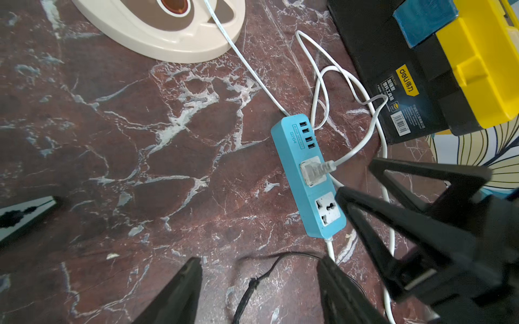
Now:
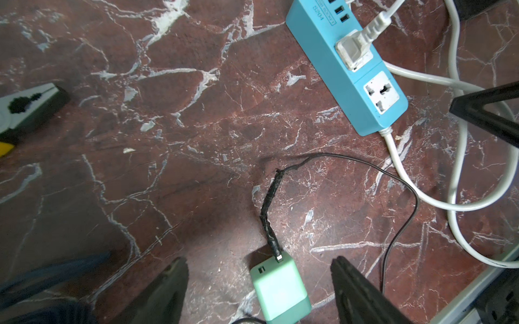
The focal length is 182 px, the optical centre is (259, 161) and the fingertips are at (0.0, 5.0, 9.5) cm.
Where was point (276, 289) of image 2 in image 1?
out of view
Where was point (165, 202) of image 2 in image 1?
[141, 311]
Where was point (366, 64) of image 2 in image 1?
[320, 183]
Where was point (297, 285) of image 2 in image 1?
out of view
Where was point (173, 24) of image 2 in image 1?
[174, 137]
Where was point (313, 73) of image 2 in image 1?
[285, 181]
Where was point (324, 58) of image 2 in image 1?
[291, 172]
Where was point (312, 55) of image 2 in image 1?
[285, 167]
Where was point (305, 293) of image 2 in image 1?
out of view
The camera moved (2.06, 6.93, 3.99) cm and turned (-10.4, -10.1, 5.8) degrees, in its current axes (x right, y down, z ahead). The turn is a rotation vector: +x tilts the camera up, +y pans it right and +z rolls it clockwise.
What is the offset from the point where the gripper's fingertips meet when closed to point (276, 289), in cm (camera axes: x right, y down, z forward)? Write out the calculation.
Same point in image 1: out of view, so can't triangulate
Estimated depth ≈ 15.3 cm
Right of the camera ≈ 1.4 cm
Down from the camera ≈ 10.2 cm
Offset = (right, down, depth) - fingertips = (1.4, 10.2, 15.3) - (0.0, 5.0, 9.5) = (1.4, 5.2, 5.8) cm
Would closing now pinch that exact spot? no
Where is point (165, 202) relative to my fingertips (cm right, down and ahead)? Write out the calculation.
Same point in image 1: (141, 311)
Lens distortion: small, but non-square pixels can throw off triangulation
Estimated depth ≈ 16.4 cm
Right of the camera ≈ -8.4 cm
Down from the camera ≈ 3.5 cm
Offset = (right, down, depth) - fingertips = (-8.4, 3.5, 16.4) - (0.0, 5.0, 9.5) = (-8.4, -1.5, 6.9) cm
Would closing now pinch that exact spot? no
